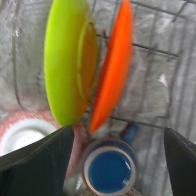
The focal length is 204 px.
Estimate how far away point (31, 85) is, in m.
0.174
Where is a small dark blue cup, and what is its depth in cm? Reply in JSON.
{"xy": [109, 170], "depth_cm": 20.2}
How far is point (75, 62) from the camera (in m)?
0.182
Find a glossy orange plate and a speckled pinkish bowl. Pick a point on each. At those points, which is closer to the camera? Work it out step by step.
Glossy orange plate: pixel (114, 67), depth: about 16.4 cm
Speckled pinkish bowl: pixel (3, 134), depth: about 22.1 cm
Compare the depths: 16.4 < 22.1
Closer: glossy orange plate
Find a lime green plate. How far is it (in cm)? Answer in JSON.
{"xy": [65, 54], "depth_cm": 16.8}
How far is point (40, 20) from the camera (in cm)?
15.7
